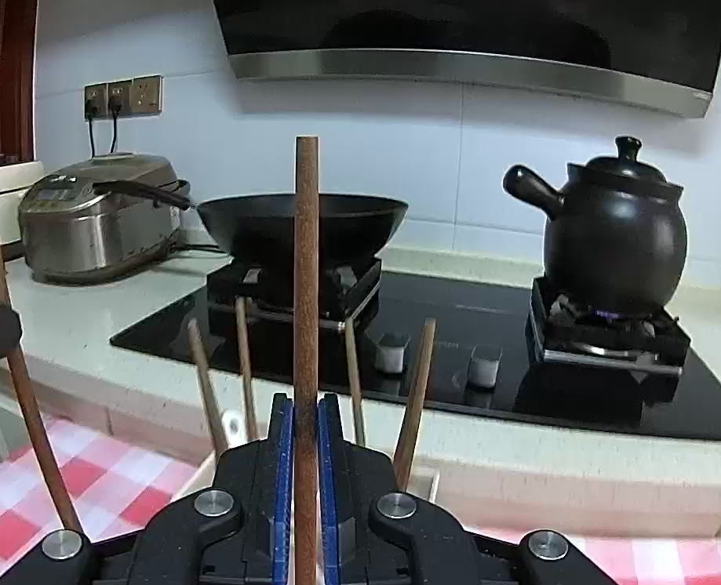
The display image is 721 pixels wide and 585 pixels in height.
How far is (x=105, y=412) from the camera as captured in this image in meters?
0.519

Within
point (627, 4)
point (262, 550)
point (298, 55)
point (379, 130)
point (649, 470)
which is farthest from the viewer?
point (379, 130)

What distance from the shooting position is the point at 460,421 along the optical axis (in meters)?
0.451

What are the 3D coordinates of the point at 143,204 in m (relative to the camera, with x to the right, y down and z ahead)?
(-0.394, -0.163, 0.811)

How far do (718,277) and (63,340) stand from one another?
118.7 centimetres

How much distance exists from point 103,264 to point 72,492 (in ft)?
1.511

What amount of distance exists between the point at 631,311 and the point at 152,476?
60.7 centimetres

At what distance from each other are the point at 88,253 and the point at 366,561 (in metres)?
0.825

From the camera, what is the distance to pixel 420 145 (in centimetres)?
90.4

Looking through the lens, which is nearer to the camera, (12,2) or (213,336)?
(213,336)

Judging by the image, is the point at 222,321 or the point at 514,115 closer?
the point at 222,321

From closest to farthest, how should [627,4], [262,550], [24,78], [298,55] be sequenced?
[262,550] < [627,4] < [298,55] < [24,78]

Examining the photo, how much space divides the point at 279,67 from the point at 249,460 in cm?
87.5

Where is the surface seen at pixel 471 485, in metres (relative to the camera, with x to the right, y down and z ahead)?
(0.101, 0.168, 0.393)

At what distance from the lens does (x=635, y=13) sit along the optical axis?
0.586 metres

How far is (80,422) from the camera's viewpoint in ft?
1.759

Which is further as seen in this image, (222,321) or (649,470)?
(222,321)

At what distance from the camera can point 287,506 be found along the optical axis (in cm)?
8.2

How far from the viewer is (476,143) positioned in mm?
878

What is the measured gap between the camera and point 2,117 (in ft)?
3.438

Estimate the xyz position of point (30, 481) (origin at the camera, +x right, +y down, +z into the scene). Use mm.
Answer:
(-357, 212, 412)

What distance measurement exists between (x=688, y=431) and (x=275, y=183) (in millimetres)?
871

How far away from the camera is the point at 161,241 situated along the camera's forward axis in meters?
0.883
